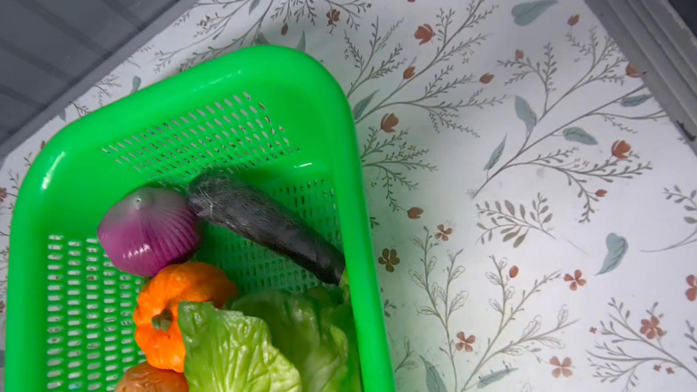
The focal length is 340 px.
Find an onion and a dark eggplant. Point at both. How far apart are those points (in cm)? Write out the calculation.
Onion: at (149, 227), depth: about 26.3 cm
Dark eggplant: at (228, 202), depth: about 26.6 cm
Gap across the image: about 6.1 cm
Depth gap = 26.6 - 26.3 = 0.3 cm
Total distance = sqrt(gap across the image^2 + depth gap^2) = sqrt(6.1^2 + 0.3^2) = 6.1 cm
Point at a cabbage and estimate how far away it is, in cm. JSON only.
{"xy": [273, 365], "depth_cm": 17.9}
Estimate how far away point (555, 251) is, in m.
0.236
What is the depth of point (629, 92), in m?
0.235
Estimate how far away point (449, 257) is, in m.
0.256
